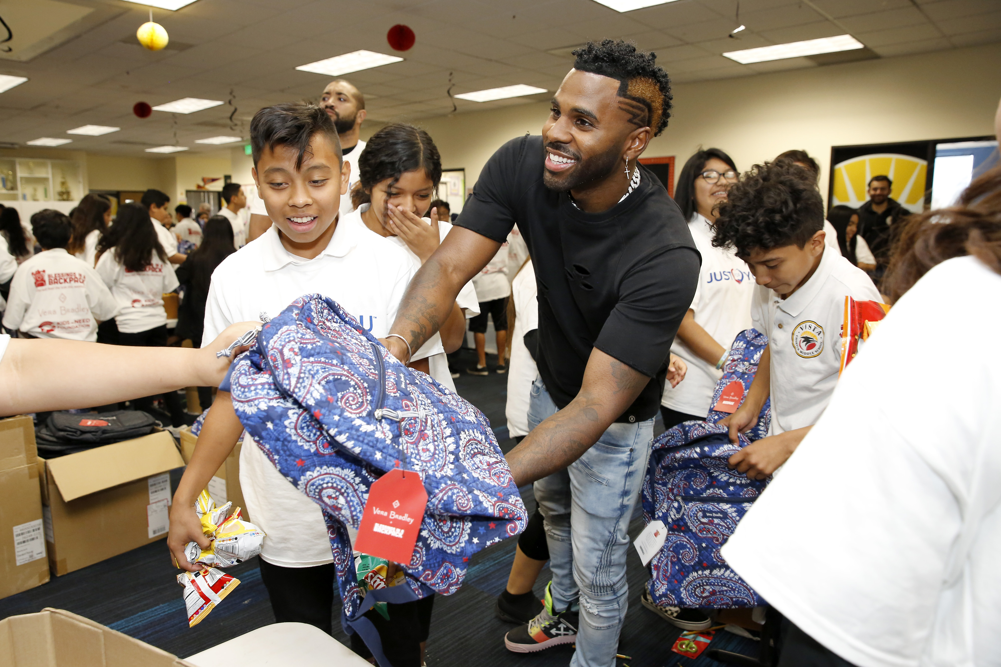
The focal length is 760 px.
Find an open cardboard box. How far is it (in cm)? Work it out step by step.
Position in the image: (107, 500)
Edge pixels: (47, 546), (176, 446)
Size in the image = sqrt((176 - 47)^2 + (546 - 446)^2) = 163 px
Actual size ≈ 59.0 cm
Distance = focal length * actual size / size in the image = 760 * 59.0 / 163 = 275.1 cm
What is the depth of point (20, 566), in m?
2.527
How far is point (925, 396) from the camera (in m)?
0.715
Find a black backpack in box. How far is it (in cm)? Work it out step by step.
Position in the image: (89, 431)
Edge pixels: (35, 440), (155, 420)
Size in the image = sqrt((155 - 35)^2 + (440 - 420)^2) = 122 px
Actual size ≈ 43.7 cm
Distance = focal length * actual size / size in the image = 760 * 43.7 / 122 = 272.2 cm
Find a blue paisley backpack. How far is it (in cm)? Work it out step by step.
Position in the image: (365, 439)
Edge pixels: (266, 324), (468, 565)
Size in the image = sqrt((468 - 266)^2 + (565 - 324)^2) = 314 px
Actual size ≈ 41.5 cm
Distance = focal length * actual size / size in the image = 760 * 41.5 / 314 = 100.4 cm
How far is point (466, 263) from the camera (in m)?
1.617
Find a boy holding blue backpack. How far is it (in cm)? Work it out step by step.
Position in the image: (788, 306)
Edge pixels: (785, 162), (788, 457)
Size in the image = sqrt((788 - 785)^2 + (457 - 162)^2) = 295 px
Actual size ≈ 67.5 cm
Distance = focal length * actual size / size in the image = 760 * 67.5 / 295 = 173.9 cm
